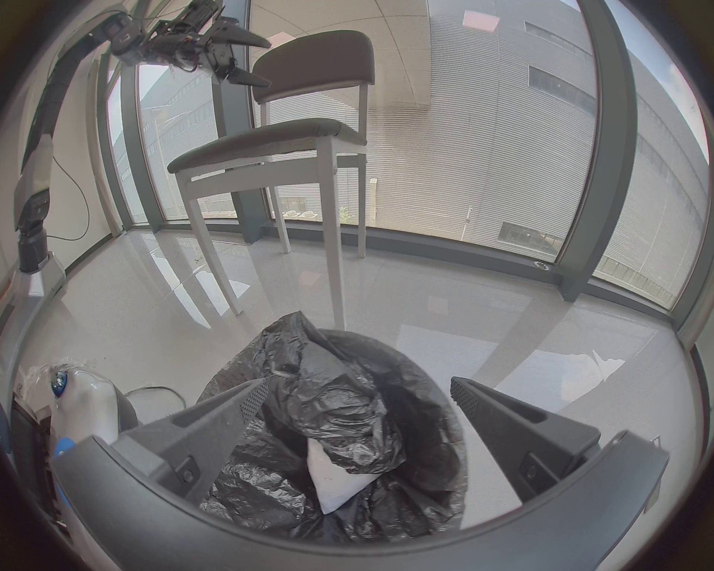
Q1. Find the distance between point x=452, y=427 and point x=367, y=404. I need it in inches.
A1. Somewhere around 3.1 inches.

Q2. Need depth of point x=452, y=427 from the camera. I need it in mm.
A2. Looks like 111 millimeters.

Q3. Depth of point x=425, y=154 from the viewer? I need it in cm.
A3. Roughly 59.1 centimeters from the viewpoint.

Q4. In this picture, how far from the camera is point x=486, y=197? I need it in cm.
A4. Roughly 60.0 centimeters.

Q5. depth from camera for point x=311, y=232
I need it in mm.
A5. I'd estimate 828 millimeters.

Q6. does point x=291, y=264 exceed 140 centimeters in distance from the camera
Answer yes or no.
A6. No.

